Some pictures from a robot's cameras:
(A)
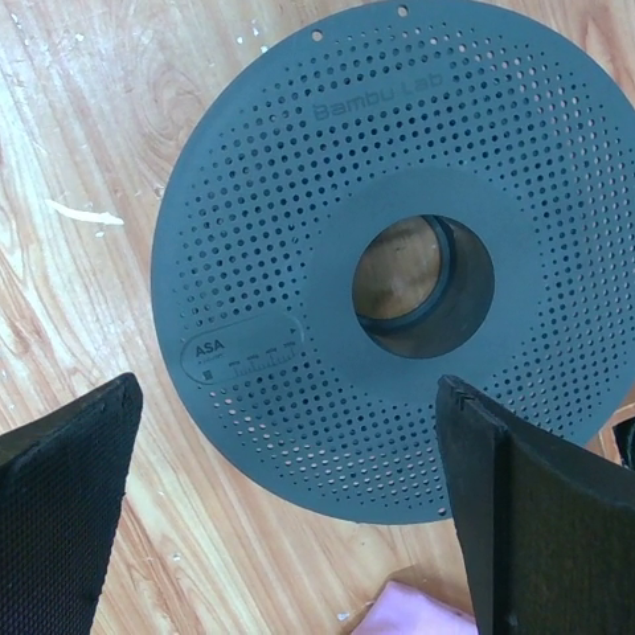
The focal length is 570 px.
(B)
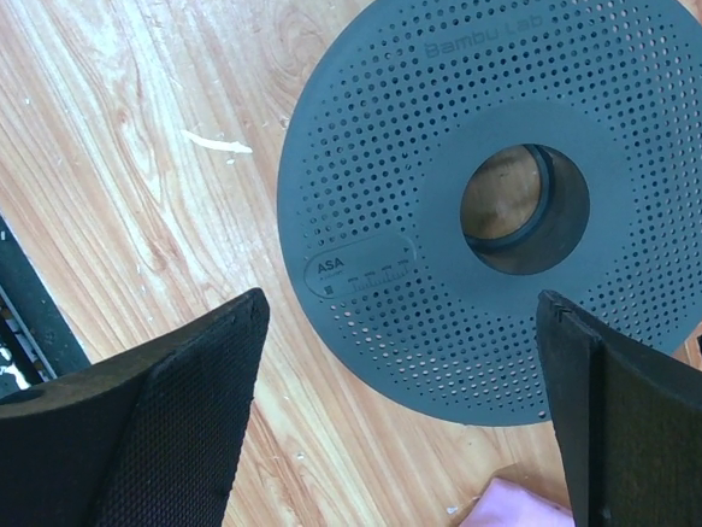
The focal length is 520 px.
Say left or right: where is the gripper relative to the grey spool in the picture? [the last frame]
left
